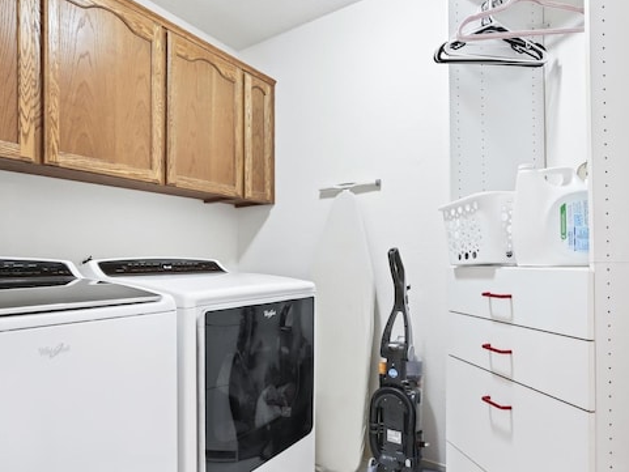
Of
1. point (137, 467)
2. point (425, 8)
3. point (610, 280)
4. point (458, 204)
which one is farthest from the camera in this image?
point (425, 8)

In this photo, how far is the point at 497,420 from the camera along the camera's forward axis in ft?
4.04

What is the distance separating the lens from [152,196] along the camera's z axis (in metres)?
2.28

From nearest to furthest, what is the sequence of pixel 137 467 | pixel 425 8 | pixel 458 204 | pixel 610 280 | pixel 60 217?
pixel 610 280 → pixel 137 467 → pixel 458 204 → pixel 60 217 → pixel 425 8

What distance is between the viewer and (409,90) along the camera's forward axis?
2.27 meters

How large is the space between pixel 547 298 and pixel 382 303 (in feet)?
4.29

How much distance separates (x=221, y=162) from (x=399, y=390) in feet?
5.24

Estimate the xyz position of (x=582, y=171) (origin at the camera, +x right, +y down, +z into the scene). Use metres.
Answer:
(0.98, -0.23, 1.53)

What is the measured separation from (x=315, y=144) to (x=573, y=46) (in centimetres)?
140

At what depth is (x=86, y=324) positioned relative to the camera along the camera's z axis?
1.03m

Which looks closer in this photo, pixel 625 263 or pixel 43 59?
pixel 625 263

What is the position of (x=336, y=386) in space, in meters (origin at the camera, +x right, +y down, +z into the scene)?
(0.12, 0.86, 2.20)

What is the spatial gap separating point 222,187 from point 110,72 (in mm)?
837

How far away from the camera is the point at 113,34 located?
1723 millimetres

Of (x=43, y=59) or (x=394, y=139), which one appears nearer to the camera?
(x=43, y=59)

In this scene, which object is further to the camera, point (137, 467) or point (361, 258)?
point (361, 258)

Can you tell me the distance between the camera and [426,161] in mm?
2212

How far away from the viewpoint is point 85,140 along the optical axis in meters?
1.60

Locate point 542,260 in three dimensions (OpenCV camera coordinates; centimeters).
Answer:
(62, 7, 113)

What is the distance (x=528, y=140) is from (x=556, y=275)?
939 mm

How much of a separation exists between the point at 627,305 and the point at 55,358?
1400mm

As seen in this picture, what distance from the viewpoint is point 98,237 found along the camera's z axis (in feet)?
6.52

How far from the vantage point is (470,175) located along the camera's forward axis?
1699 mm
